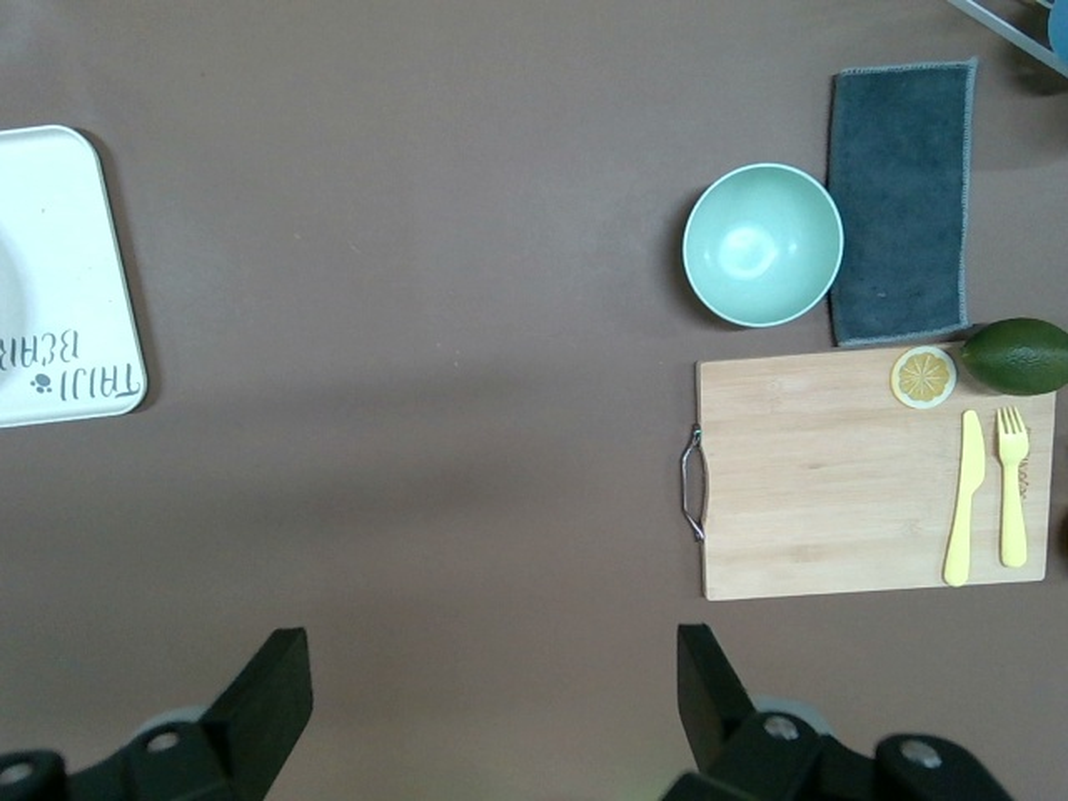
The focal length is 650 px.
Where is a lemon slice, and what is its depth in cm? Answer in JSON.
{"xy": [925, 371], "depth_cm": 58.5}
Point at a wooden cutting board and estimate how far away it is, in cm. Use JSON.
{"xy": [831, 476], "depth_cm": 60.6}
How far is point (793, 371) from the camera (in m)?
0.591
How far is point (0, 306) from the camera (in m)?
0.603
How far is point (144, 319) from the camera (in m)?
0.604
